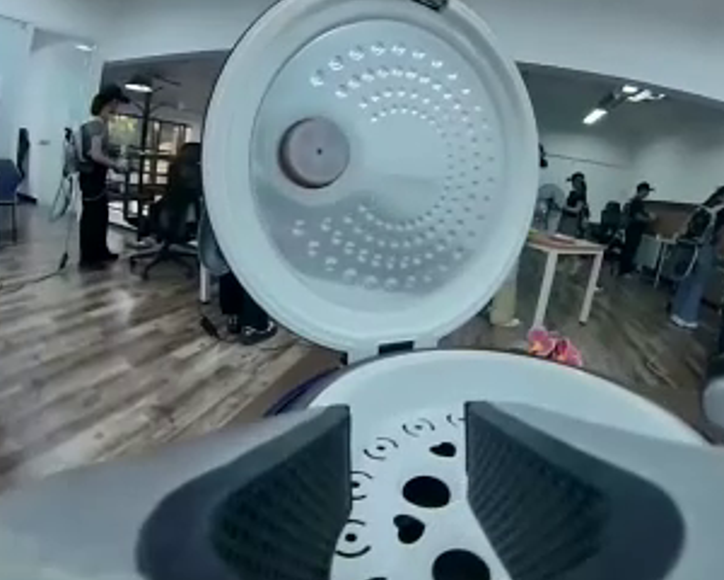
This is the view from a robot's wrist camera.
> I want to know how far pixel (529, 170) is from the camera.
28.2 centimeters
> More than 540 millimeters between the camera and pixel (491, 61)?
No
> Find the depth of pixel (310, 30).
18.6 centimeters
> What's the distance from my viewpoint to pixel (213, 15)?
302.5 centimeters
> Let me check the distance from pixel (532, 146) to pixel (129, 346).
219.0 centimeters
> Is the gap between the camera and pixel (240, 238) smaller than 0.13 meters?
No
